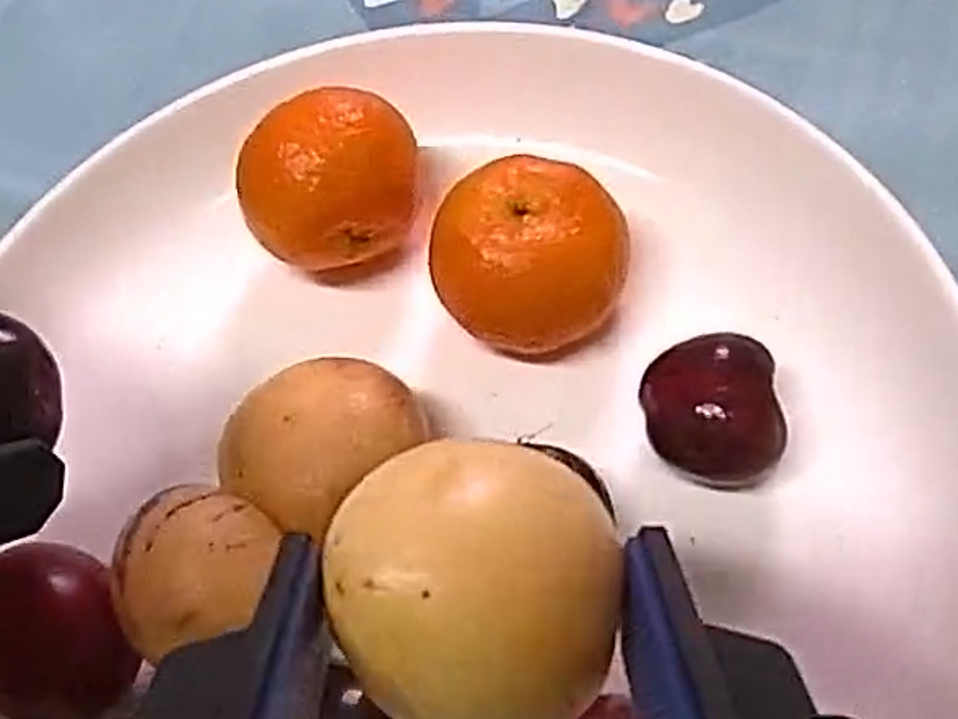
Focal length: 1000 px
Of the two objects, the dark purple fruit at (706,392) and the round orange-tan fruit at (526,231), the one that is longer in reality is the round orange-tan fruit.
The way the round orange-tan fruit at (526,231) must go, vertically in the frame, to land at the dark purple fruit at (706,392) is down.
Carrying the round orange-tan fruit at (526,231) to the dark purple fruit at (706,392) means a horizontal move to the right in the frame.
